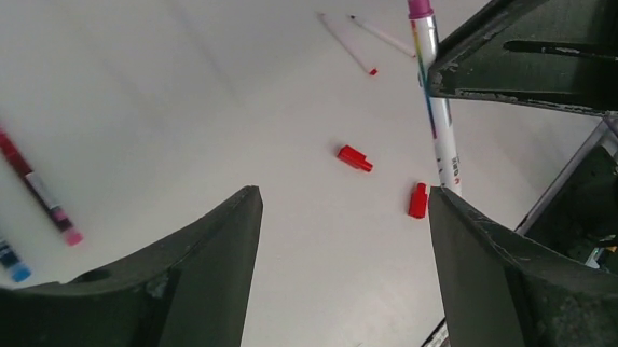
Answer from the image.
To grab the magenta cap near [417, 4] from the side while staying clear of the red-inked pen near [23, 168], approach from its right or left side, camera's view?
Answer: right
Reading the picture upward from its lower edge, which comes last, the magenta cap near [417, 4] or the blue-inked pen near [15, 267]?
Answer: the magenta cap
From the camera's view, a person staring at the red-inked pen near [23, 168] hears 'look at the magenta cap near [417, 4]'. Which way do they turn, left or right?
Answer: right
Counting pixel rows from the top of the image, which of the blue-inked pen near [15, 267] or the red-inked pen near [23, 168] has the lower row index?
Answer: the red-inked pen
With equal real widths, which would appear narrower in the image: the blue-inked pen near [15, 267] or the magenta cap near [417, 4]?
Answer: the blue-inked pen
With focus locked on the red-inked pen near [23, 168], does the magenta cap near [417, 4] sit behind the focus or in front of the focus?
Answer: in front of the focus
